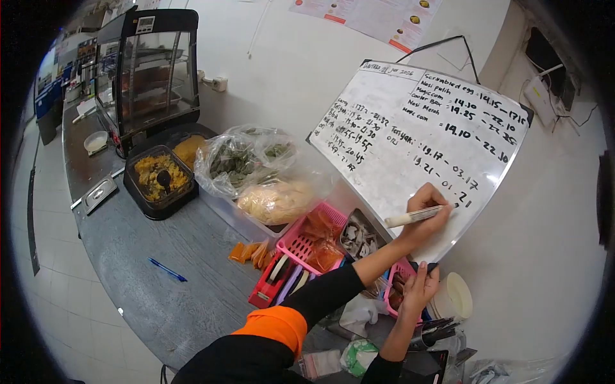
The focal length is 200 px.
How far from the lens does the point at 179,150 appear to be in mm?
650

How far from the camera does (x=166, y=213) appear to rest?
535 millimetres

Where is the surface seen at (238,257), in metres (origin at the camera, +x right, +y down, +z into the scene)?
(-0.214, 0.170, 0.538)

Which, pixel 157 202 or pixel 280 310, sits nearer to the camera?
pixel 280 310

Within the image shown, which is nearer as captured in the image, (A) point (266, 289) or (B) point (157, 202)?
(A) point (266, 289)

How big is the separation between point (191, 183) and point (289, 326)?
0.613 metres

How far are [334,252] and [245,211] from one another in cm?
31.3

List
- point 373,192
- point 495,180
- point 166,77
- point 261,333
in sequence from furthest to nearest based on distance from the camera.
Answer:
point 166,77
point 373,192
point 495,180
point 261,333

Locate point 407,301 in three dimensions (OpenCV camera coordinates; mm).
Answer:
(157, 165, 261)

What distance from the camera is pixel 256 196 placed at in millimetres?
511

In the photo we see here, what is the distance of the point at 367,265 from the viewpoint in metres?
0.291

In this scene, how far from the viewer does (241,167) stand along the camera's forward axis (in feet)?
1.928

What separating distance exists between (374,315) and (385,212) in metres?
0.314

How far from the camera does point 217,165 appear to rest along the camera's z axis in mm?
563

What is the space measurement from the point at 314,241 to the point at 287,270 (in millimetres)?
190

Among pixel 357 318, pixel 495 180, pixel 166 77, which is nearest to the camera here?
pixel 495 180

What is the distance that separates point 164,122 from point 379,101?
917 mm

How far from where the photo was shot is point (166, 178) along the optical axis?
571 mm

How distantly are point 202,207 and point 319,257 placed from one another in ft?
1.447

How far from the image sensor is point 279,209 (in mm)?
500

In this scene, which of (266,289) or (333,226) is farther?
(333,226)

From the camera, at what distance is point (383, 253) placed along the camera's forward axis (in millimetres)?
287

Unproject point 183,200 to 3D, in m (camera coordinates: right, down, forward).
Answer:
(-0.454, 0.001, 0.591)
